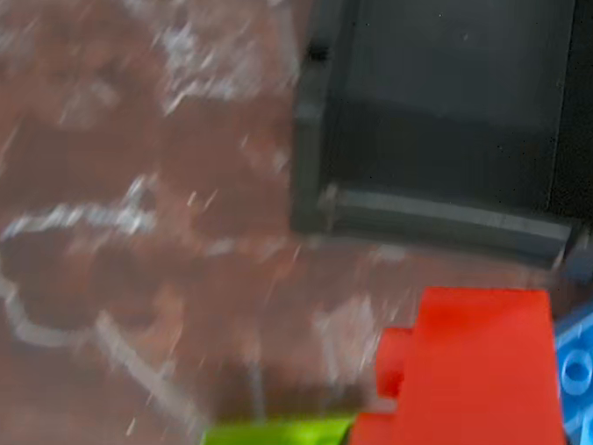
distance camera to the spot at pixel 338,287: 26 centimeters
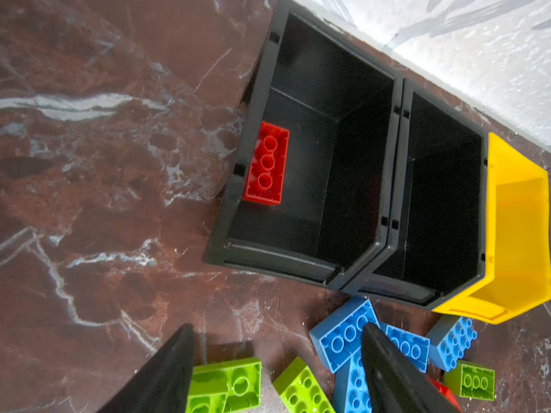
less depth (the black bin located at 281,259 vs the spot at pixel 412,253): The black bin located at 281,259
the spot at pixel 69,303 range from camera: 16 centimeters
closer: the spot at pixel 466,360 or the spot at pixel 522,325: The spot at pixel 466,360
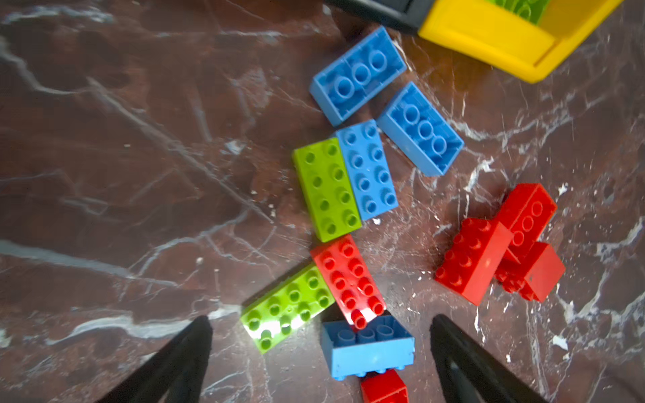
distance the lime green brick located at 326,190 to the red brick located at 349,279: 6 centimeters
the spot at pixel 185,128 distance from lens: 15 centimeters
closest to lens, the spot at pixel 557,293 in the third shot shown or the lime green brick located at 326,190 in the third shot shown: The lime green brick located at 326,190 in the third shot shown
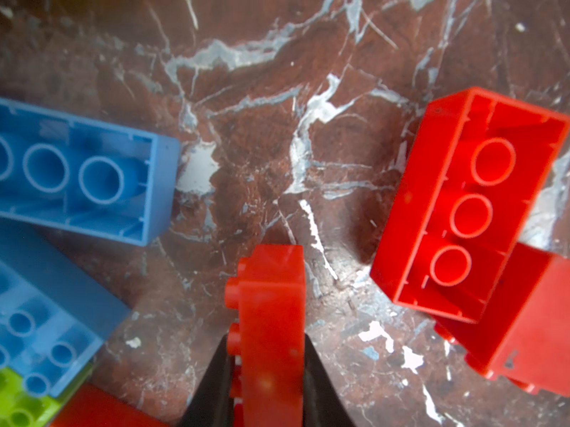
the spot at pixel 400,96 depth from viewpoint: 9 centimeters
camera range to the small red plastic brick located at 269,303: 7 centimeters
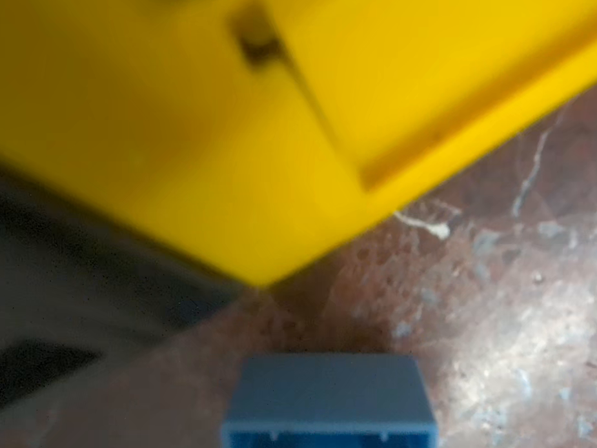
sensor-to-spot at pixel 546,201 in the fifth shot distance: 7 centimeters
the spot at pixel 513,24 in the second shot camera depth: 29 centimeters
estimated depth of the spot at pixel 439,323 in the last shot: 8 centimeters
